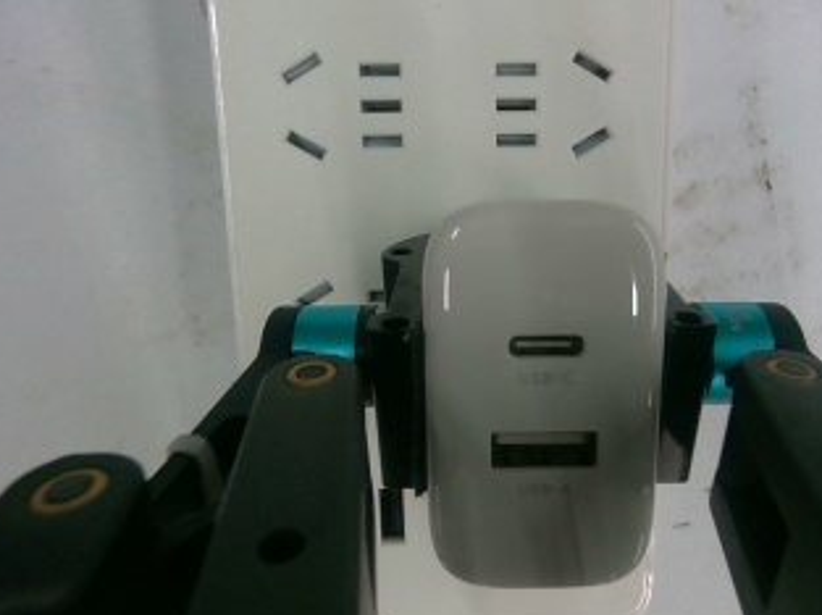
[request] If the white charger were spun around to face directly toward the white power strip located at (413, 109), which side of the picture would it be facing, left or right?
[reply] Left.
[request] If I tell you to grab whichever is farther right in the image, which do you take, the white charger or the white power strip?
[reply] The white charger.
